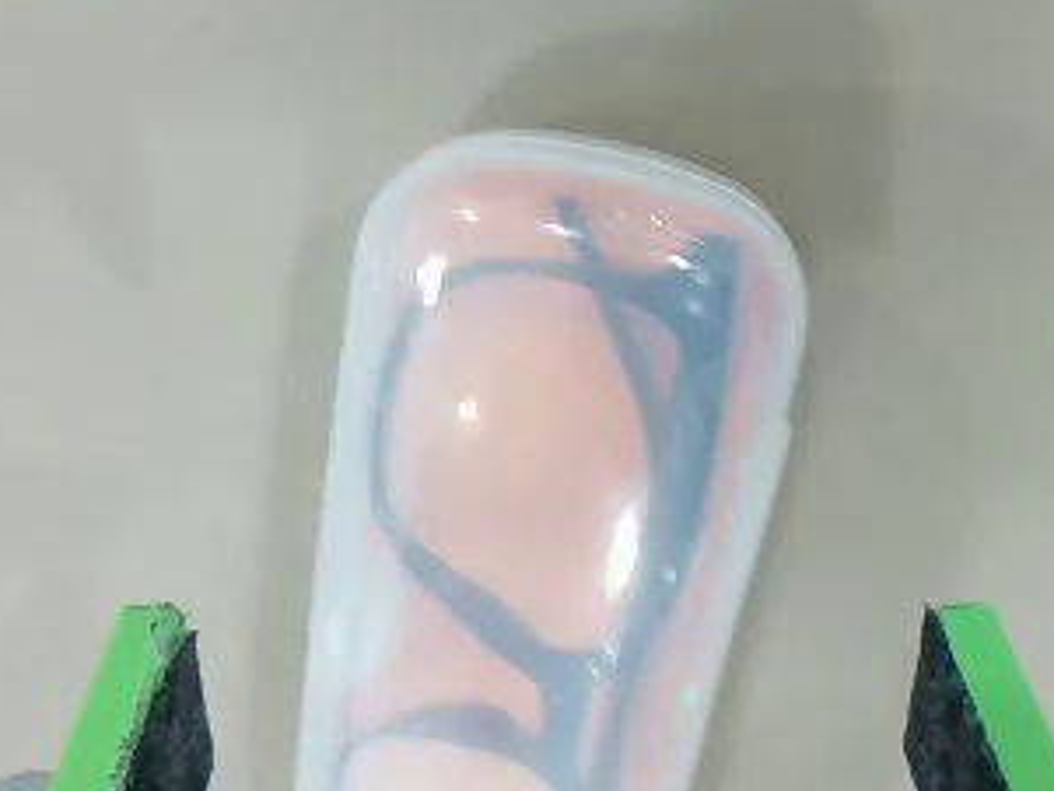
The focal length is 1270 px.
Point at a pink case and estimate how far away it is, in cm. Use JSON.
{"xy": [562, 505], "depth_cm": 20.0}
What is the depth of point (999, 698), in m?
0.116
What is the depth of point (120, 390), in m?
0.198
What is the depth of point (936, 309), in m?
0.187
